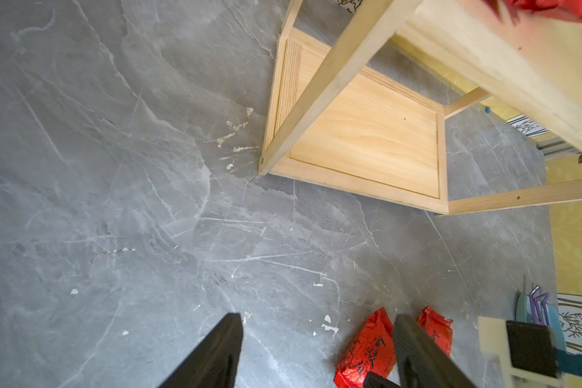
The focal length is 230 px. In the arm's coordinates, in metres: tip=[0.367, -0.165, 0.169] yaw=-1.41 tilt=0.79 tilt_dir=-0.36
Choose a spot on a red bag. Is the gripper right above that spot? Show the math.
Red bag: at (433, 322)
Where the gripper would land: (245, 278)
Gap right in the image ~ 0.255 m
Gap up in the image ~ -0.069 m
Image right, in the arm's axes = (cos(yaw), sin(yaw)) = (cos(-1.41), sin(-1.41)) = (0.160, -0.987)
Image up, in the arm's axes = (-sin(yaw), cos(yaw)) = (0.987, 0.160)
Move = gap right * image right + gap up * image up = 0.255 * (0.160, -0.987) + (-0.069) * (0.987, 0.160) = (-0.027, -0.263) m
Target = tip + move = (0.367, -0.165) + (-0.027, -0.263) = (0.340, -0.428) m
Length of the move = sqrt((-0.027)**2 + (-0.263)**2) = 0.264 m
Lined up (within 0.02 m)? 0.264 >= 0.02, so no
